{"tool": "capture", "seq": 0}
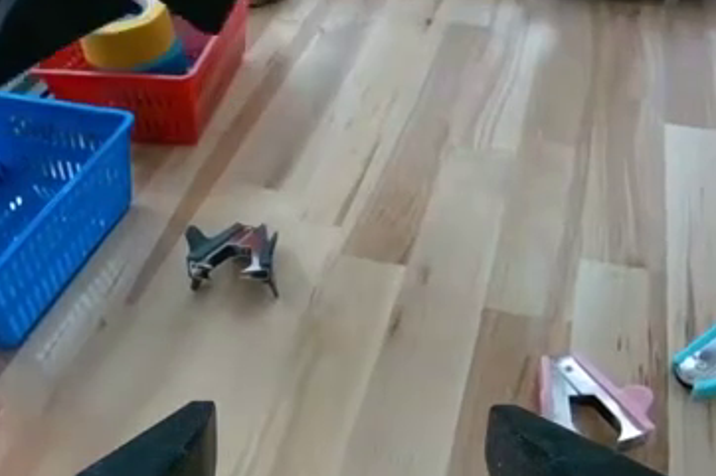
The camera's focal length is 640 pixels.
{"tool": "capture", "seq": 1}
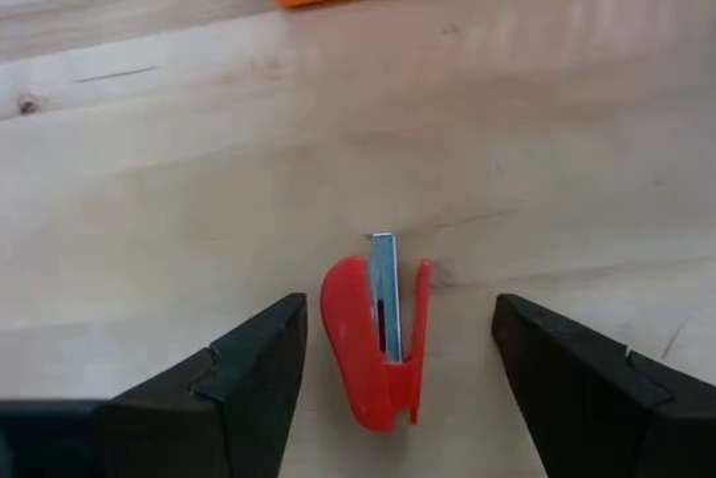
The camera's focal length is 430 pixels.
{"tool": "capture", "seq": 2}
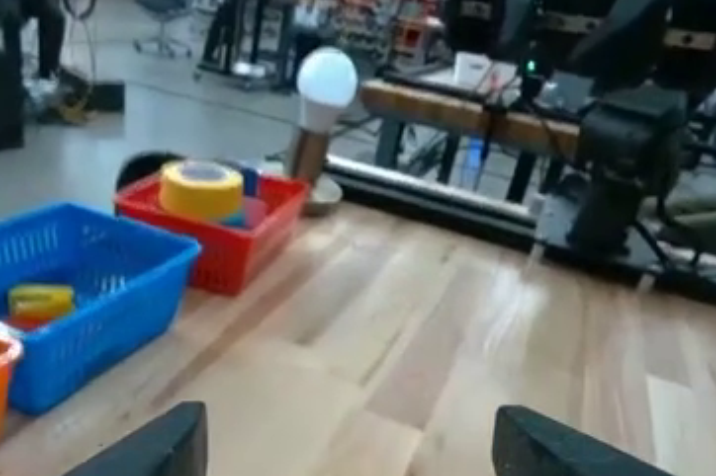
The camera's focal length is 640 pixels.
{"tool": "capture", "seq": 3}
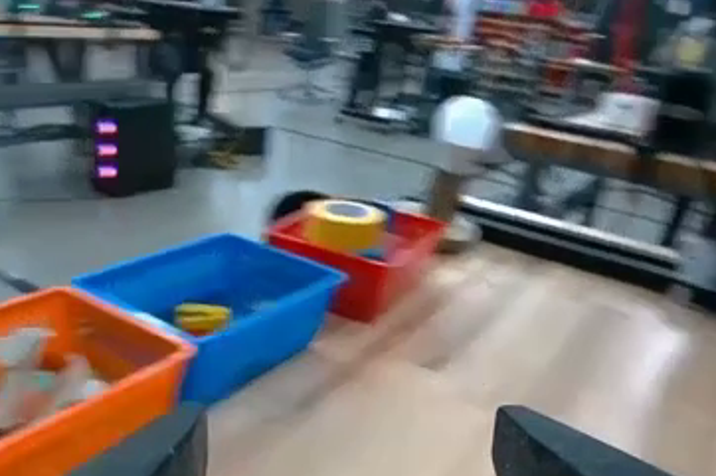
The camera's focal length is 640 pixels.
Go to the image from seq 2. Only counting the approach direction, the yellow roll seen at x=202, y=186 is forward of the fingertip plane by 37 centimetres.
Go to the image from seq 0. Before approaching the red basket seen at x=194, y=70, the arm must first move 8 centimetres to the left and 7 centimetres up.
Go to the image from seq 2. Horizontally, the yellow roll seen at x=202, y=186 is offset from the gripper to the left.
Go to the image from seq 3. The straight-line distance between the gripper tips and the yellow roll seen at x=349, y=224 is 41 centimetres.
